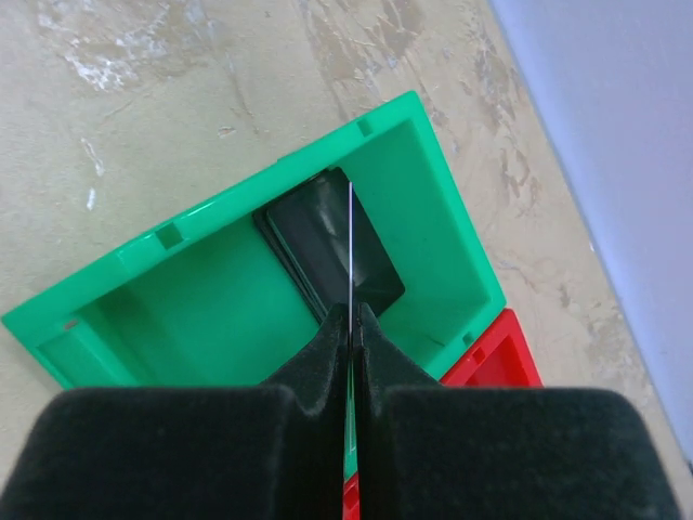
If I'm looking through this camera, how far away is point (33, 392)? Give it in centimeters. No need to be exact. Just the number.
18
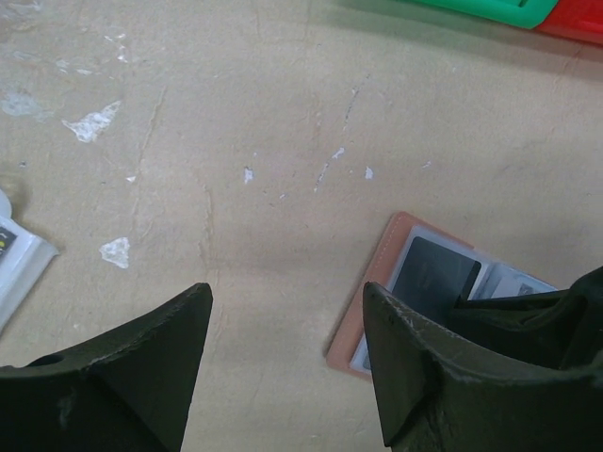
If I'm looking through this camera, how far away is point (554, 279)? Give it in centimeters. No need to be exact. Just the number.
24
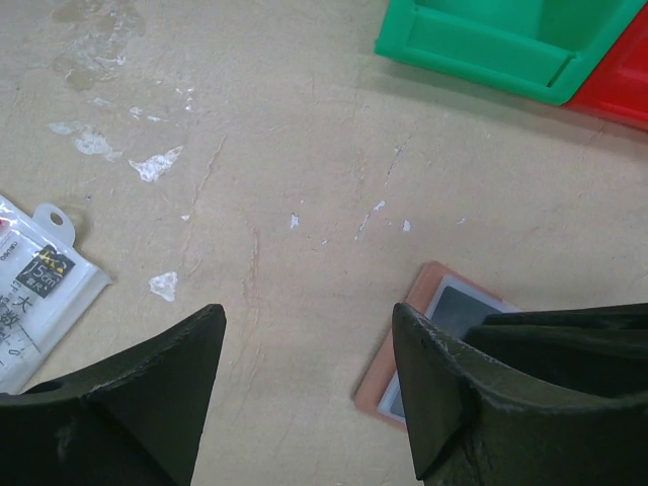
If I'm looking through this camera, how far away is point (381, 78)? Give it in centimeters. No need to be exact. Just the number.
25
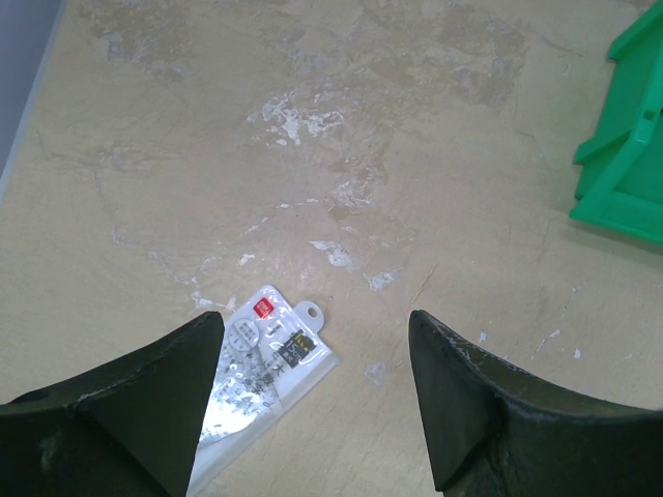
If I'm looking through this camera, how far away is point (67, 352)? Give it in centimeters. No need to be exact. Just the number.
32
